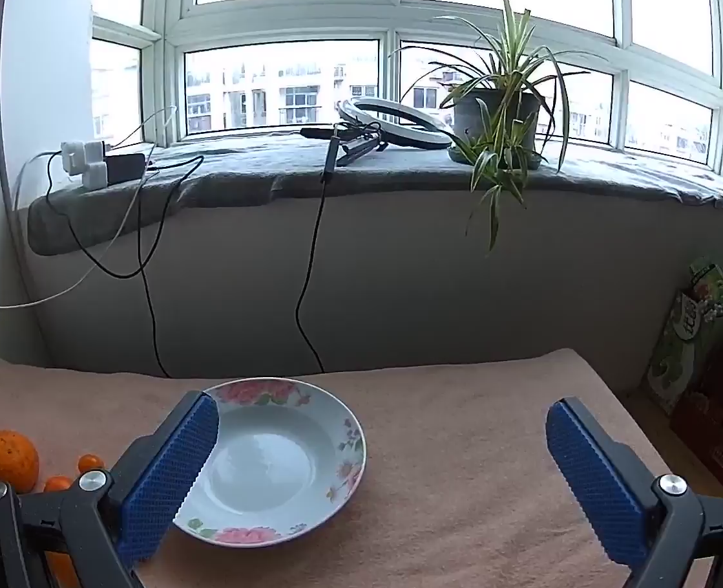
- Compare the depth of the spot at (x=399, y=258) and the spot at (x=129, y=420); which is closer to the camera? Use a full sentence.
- Comparing the spot at (x=399, y=258) with the spot at (x=129, y=420), the nearer to the camera is the spot at (x=129, y=420).
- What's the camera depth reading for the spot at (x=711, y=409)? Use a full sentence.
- Looking through the camera, the spot at (x=711, y=409) is about 50.2 cm away.
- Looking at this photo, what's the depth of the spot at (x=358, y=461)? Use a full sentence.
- The spot at (x=358, y=461) is at a depth of 28.4 cm.
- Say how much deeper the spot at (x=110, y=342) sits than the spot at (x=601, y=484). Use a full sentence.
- The difference in camera distance, the spot at (x=110, y=342) minus the spot at (x=601, y=484), is 47.3 cm.
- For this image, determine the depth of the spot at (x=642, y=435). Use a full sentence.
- Along the camera's viewing axis, the spot at (x=642, y=435) is 30.3 cm out.
